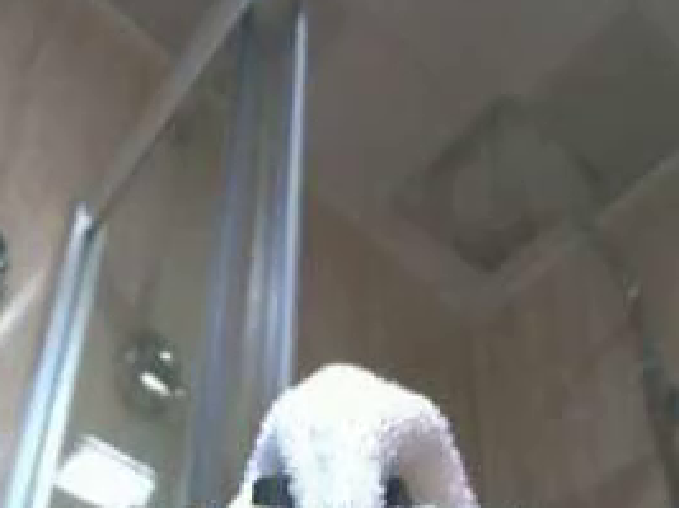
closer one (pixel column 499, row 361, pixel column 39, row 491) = Pixel column 39, row 491
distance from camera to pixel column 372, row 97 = 1285 millimeters
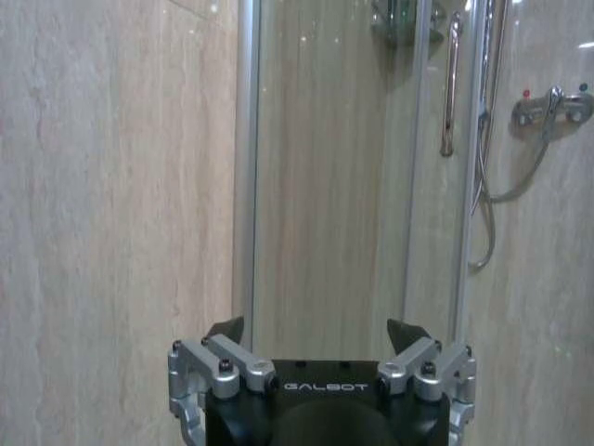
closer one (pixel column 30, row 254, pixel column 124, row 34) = Pixel column 30, row 254
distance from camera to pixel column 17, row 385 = 402 millimeters
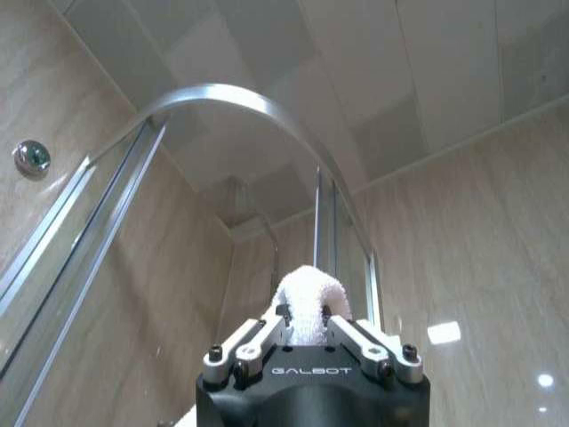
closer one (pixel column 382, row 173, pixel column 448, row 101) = Pixel column 448, row 101
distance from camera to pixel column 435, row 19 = 940 millimeters
